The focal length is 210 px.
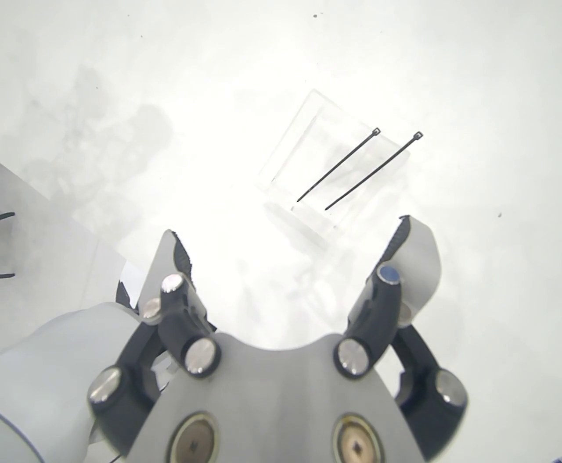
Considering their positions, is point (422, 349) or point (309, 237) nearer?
point (422, 349)

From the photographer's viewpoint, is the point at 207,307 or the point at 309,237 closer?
the point at 309,237

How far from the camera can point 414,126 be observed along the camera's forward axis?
178mm

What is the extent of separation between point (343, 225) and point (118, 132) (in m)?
0.31

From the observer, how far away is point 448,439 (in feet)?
0.18

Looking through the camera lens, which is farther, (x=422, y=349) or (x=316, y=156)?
(x=316, y=156)

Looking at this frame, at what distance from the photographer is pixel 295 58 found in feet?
0.63

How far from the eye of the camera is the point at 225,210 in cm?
23.6

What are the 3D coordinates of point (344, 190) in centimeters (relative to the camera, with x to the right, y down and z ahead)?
(6.1, -3.2, 20.2)

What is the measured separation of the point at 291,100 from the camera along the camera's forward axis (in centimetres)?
19.8

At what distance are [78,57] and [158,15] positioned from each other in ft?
0.43

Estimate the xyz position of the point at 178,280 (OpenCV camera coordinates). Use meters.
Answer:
(-0.045, 0.026, 0.085)

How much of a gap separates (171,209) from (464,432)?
16.73 inches

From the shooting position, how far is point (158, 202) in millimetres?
257

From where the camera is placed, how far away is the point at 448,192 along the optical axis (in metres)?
0.18

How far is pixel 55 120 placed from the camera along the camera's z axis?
0.28 meters

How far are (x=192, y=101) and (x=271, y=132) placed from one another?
10.2 centimetres
